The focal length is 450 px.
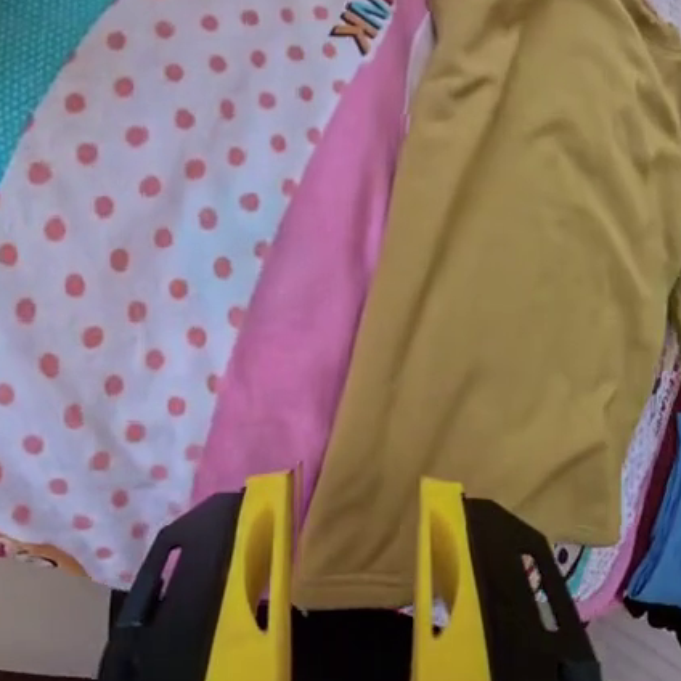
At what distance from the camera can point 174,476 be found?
0.564 feet

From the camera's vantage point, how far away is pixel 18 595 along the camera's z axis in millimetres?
585

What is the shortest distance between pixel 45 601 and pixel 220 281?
79.4 centimetres

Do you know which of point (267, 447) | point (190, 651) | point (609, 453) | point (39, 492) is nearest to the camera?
point (190, 651)

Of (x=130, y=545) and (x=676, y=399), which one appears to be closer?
(x=130, y=545)

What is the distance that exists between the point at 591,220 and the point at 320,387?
0.825ft

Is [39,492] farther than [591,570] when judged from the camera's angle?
No

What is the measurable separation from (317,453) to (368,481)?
0.033 meters

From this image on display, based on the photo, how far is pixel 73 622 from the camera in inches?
25.32

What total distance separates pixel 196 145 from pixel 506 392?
21.4cm

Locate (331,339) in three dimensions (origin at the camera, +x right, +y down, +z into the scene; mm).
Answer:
(-4, -1, 208)

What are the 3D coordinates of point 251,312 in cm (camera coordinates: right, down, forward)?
(-3.6, -1.2, 18.7)

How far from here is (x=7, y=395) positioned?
0.131 m

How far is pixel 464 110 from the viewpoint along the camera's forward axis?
0.235 meters

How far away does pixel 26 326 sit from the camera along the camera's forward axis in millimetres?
134

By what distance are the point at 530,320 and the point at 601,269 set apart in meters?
0.111

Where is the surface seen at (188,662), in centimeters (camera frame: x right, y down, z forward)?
(-2.7, 5.2, 6.1)

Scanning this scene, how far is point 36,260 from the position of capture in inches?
5.34

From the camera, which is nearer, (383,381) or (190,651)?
(190,651)

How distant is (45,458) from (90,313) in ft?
0.176

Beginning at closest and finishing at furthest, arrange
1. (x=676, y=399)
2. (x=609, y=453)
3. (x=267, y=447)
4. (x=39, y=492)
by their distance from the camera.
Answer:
(x=39, y=492) → (x=267, y=447) → (x=609, y=453) → (x=676, y=399)

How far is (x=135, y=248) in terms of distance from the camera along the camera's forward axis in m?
0.159

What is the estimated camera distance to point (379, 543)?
230 millimetres
